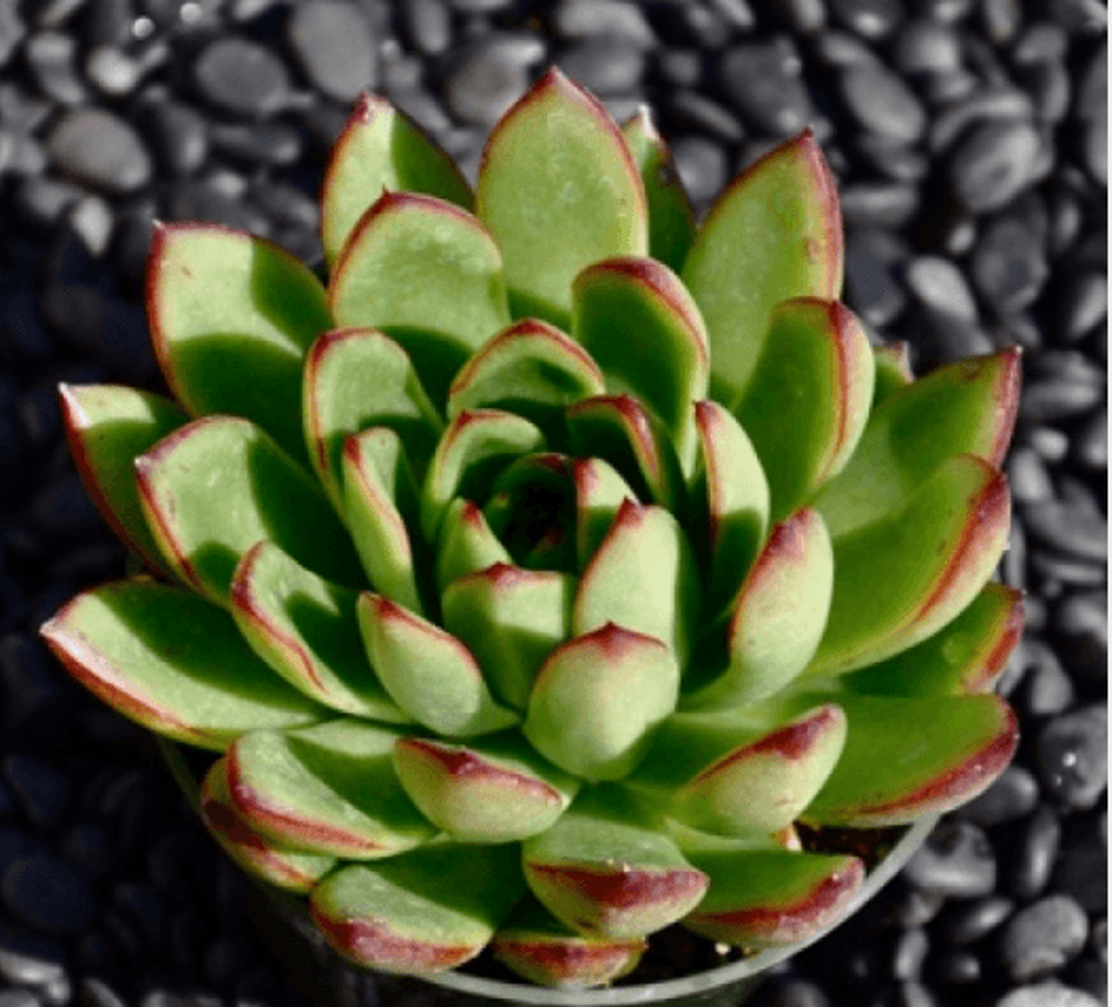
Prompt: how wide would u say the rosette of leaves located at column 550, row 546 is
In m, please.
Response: approx. 0.108 meters

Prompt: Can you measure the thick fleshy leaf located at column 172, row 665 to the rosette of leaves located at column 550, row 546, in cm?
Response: approx. 4.6 centimeters

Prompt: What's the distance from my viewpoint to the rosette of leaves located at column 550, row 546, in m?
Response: approx. 0.312 meters

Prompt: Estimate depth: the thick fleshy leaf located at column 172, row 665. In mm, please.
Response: approx. 320 millimeters

